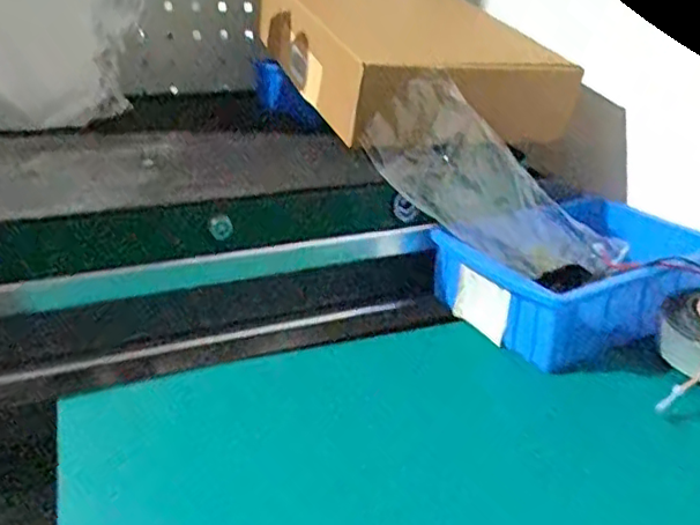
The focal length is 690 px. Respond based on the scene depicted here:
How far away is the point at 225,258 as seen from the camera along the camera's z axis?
1.928 feet

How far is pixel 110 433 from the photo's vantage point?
20.83 inches

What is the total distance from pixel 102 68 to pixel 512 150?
0.511 meters

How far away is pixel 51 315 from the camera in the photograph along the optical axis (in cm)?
53.1

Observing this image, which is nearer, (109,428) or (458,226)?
(109,428)

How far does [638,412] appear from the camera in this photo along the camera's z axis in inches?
22.01

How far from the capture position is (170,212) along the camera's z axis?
58.1cm

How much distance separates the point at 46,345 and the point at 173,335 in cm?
10.1

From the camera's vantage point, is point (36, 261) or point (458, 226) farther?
point (458, 226)

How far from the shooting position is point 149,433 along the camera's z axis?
0.553 meters

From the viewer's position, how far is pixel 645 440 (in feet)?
1.818

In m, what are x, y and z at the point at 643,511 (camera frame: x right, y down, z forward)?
(0.234, 0.198, 0.545)

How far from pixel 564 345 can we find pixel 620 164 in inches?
11.78

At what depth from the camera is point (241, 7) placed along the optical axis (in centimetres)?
101.4

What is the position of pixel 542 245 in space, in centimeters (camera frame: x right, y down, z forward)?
(19.2, -1.7, 68.4)

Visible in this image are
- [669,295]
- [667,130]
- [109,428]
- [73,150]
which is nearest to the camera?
[109,428]

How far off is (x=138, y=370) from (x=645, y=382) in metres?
0.424

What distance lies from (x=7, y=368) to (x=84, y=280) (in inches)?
3.60

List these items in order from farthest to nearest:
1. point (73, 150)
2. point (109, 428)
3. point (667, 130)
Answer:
1. point (667, 130)
2. point (73, 150)
3. point (109, 428)

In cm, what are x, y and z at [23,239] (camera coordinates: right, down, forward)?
(-25.3, -1.7, 53.2)

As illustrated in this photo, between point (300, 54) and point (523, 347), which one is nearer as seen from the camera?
point (523, 347)

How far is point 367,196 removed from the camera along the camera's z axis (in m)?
0.631

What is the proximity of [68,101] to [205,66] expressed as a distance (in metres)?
0.292
